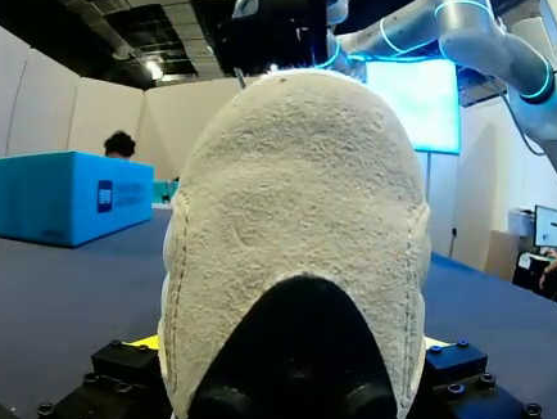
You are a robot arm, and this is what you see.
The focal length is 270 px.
Seen from the camera, which is farther off, the spot at pixel (188, 198) or the spot at pixel (128, 115)?
Answer:
spot at pixel (128, 115)
Which is the closer of the two, the spot at pixel (82, 70) or the spot at pixel (114, 124)?
Answer:
spot at pixel (114, 124)
What is the depth value of the spot at pixel (501, 207) in meters?
Answer:
2.26
Could you work out the distance between the spot at pixel (82, 70) and the spot at pixel (145, 40) in meters?
Answer:
1.21
Along the camera's viewing axis, how much farther is the spot at pixel (145, 40) than the spot at pixel (465, 233) in meters?
Answer:
1.30
